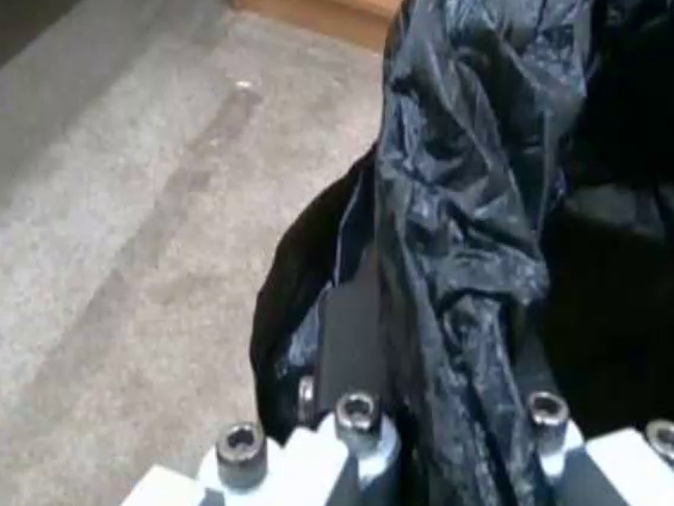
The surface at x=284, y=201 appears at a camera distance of 75.5 centimeters.
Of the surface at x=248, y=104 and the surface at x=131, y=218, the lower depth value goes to the surface at x=131, y=218.
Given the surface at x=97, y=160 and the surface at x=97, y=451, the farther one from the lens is the surface at x=97, y=160.
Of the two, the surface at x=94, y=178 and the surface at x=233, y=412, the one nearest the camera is the surface at x=233, y=412.
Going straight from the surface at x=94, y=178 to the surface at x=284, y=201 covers 23.4 centimeters.
